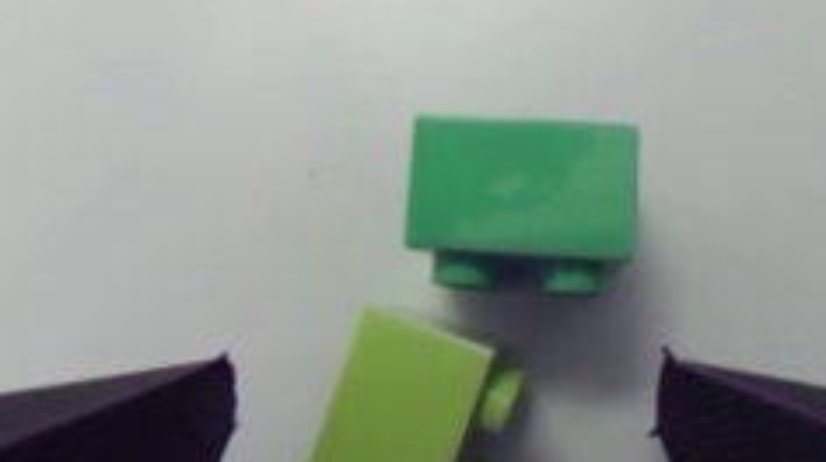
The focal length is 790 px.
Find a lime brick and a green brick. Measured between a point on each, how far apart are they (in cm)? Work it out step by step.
Lime brick: pixel (404, 432), depth ≈ 10.5 cm
Green brick: pixel (530, 201), depth ≈ 10.5 cm
Gap across the image ≈ 3.6 cm
Depth gap = 10.5 - 10.5 = 0.0 cm
Straight-line distance = sqrt(gap across the image^2 + depth gap^2) = sqrt(3.6^2 + 0.0^2) = 3.6 cm
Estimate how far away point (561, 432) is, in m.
0.130
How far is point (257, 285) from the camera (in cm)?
14.2
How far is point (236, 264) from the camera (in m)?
0.143
